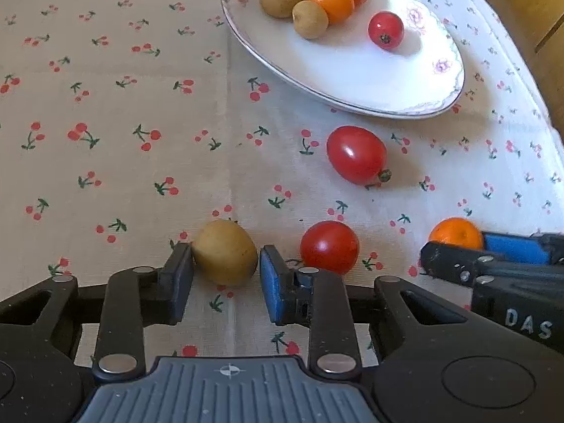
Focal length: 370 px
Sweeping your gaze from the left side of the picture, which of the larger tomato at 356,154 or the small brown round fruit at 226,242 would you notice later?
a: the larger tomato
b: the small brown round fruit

a

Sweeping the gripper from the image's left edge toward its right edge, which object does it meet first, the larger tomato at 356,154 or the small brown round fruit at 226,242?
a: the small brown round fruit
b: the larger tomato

a

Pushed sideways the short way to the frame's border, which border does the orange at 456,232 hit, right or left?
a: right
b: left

a

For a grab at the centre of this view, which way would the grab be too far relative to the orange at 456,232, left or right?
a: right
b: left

b

